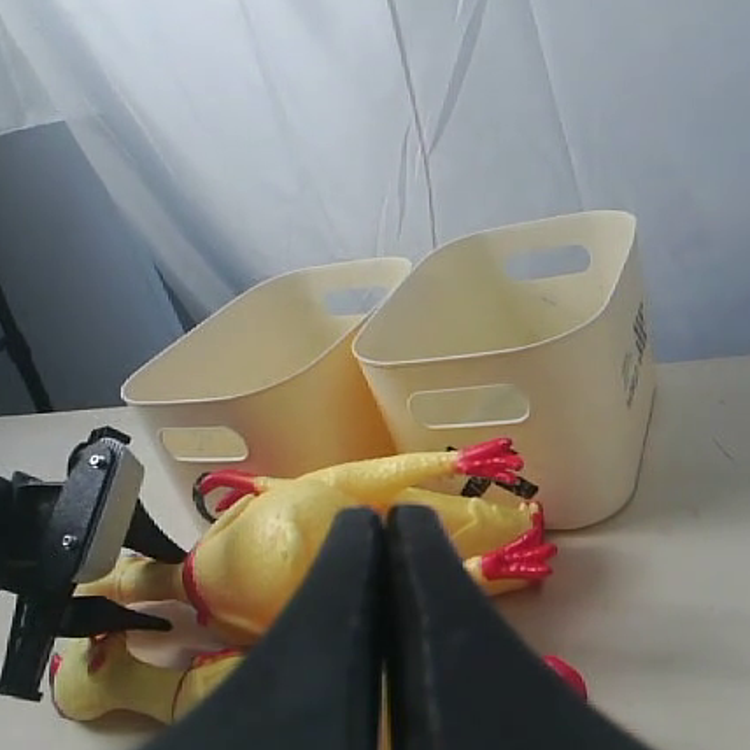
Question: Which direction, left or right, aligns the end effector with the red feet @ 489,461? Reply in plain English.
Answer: Compared with the jaws, the red feet @ 489,461 is off to the right.

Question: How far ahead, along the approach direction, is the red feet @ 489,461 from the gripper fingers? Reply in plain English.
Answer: The fingertips would come level with the red feet @ 489,461 after a forward move of 302 mm.

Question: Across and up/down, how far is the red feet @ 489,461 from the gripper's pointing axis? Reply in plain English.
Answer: The sideways and vertical offset from the gripper's axis to the red feet @ 489,461 is 57 mm right and 146 mm down.

